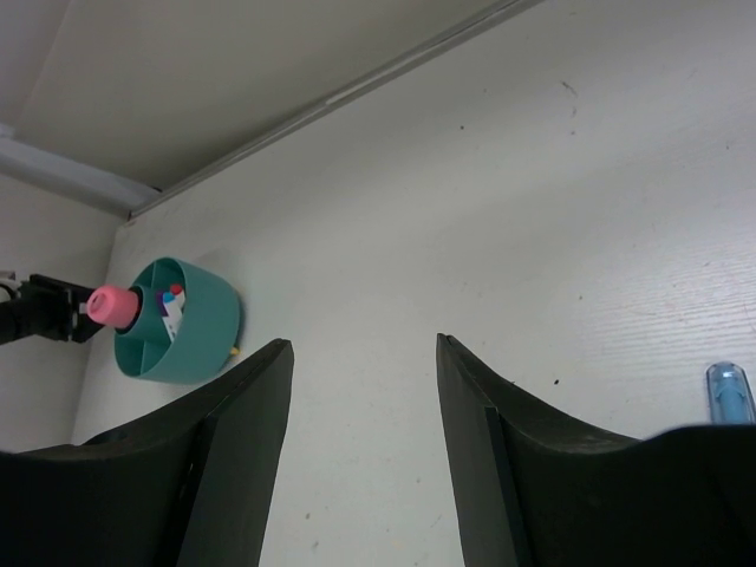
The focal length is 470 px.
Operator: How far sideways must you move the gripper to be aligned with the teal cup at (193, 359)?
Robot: The horizontal offset in the image from the tool tip to the teal cup at (193, 359) is 20.9 centimeters to the left.
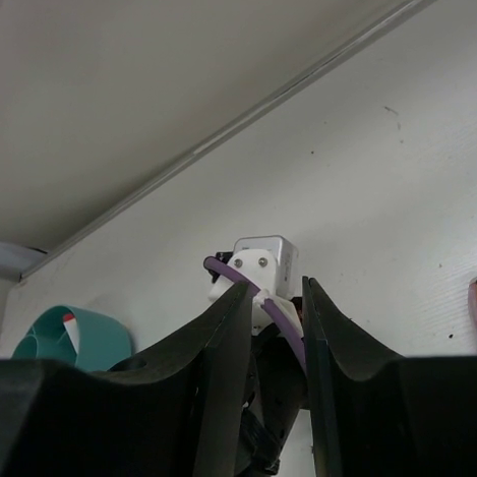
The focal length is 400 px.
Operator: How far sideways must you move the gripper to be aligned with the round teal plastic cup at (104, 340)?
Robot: The horizontal offset in the image from the tool tip to the round teal plastic cup at (104, 340) is 23.3 centimeters to the left.
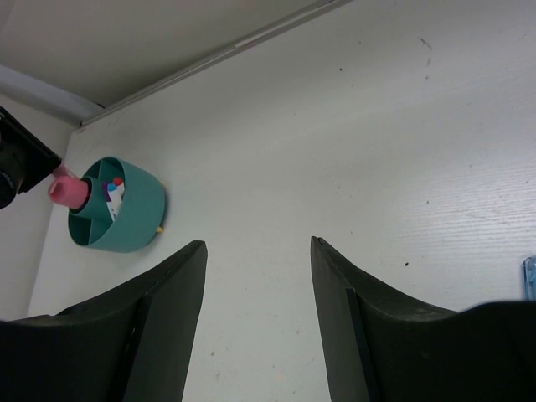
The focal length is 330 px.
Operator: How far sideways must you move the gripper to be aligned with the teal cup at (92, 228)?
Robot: The horizontal offset in the image from the tool tip to the teal cup at (92, 228) is 25.8 centimeters to the left.
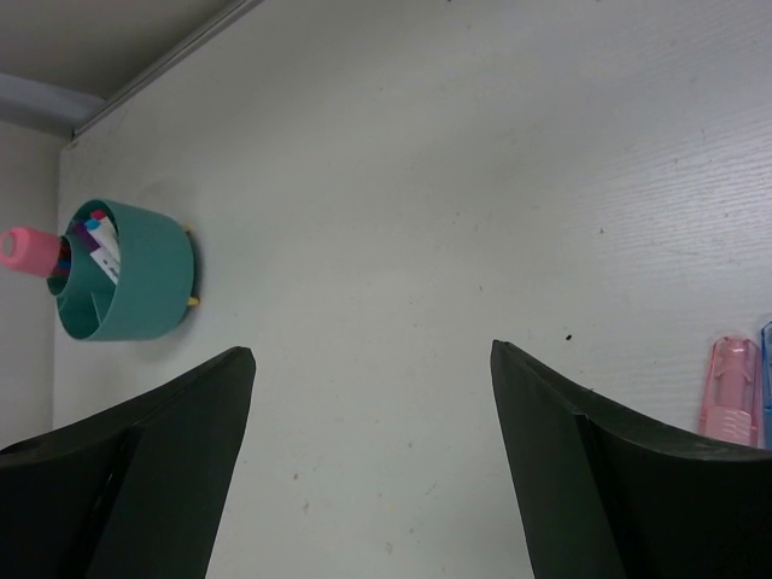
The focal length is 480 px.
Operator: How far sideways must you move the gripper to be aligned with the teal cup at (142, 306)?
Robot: The horizontal offset in the image from the tool tip to the teal cup at (142, 306) is 23.5 centimeters to the left.
